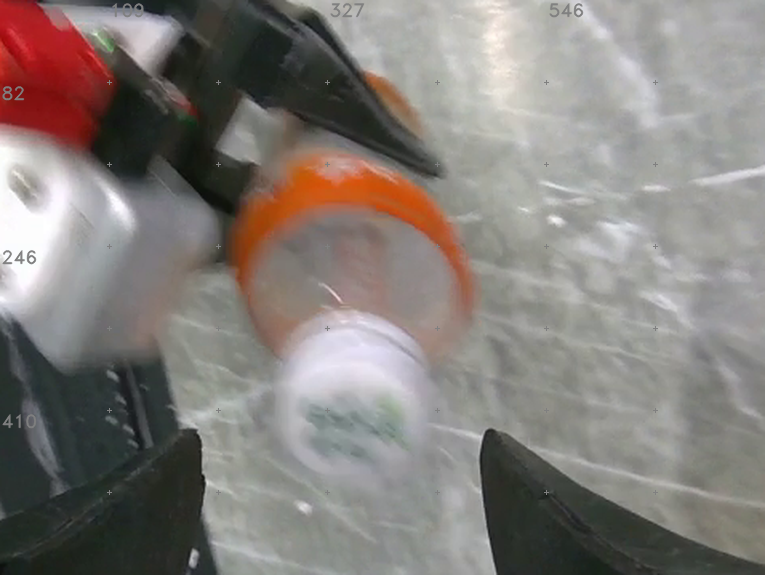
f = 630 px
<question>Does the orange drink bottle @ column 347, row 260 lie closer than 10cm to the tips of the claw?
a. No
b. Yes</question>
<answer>b</answer>
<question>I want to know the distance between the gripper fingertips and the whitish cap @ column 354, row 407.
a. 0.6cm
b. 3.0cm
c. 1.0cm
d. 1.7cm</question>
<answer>b</answer>
